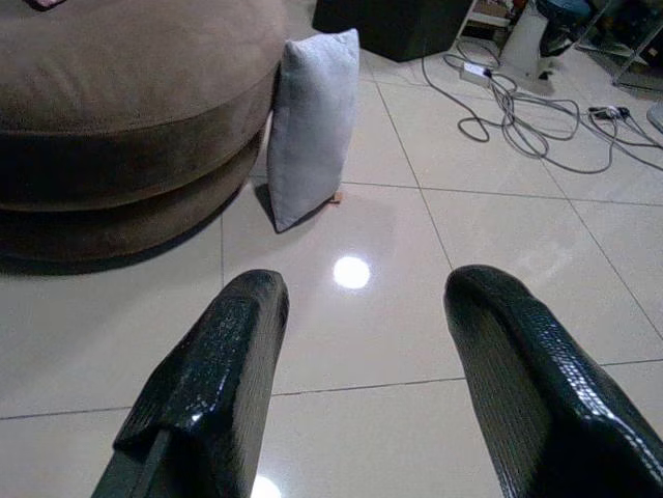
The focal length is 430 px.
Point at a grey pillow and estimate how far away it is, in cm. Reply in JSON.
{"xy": [316, 95], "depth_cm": 82.4}
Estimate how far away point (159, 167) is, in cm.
66.7
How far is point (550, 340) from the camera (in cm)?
6.7
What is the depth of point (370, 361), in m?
0.854
